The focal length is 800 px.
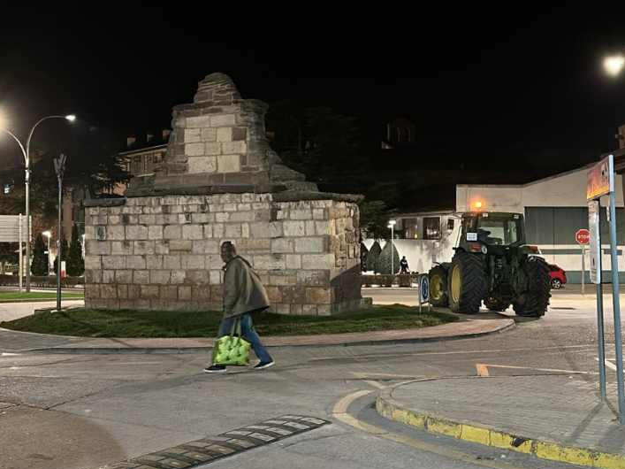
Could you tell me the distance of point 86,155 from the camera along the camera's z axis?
203 ft

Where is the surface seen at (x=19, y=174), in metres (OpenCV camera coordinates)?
(-23.62, -4.83, 65.89)

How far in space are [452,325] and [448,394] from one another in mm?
8930

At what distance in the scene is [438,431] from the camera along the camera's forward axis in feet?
23.4

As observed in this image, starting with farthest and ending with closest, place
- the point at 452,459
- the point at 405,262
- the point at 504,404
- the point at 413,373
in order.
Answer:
1. the point at 405,262
2. the point at 413,373
3. the point at 504,404
4. the point at 452,459

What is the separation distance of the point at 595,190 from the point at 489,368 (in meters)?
4.67

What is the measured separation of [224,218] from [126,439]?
1196 cm

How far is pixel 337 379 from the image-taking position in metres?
10.7

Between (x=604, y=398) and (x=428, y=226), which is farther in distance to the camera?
(x=428, y=226)

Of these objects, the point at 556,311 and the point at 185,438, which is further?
the point at 556,311

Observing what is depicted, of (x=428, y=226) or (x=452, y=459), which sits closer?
(x=452, y=459)

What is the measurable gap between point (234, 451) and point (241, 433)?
0.70 m

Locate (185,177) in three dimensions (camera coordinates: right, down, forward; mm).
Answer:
(-3087, -1387, 19594)

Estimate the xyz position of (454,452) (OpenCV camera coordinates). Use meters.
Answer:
(1.16, 1.77, 6.47)

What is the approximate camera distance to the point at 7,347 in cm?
1507

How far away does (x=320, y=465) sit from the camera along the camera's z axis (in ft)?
20.2

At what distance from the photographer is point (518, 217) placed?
69.8ft

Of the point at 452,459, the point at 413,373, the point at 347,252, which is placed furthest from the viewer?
the point at 347,252

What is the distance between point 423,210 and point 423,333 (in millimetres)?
31236

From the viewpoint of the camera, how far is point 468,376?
10063 mm

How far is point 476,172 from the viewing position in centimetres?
5458

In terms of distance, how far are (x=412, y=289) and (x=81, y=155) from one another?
33985 millimetres

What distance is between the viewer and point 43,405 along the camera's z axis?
9036mm
